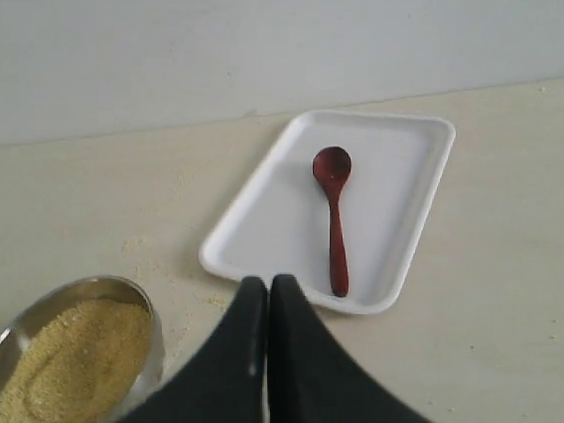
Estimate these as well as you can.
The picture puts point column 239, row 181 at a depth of 564 millimeters.
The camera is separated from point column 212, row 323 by 430 millimeters.
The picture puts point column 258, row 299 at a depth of 102 millimeters.
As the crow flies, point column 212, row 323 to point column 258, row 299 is 342 millimeters.
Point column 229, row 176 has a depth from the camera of 576 millimeters.
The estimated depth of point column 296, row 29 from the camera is 557 millimeters.
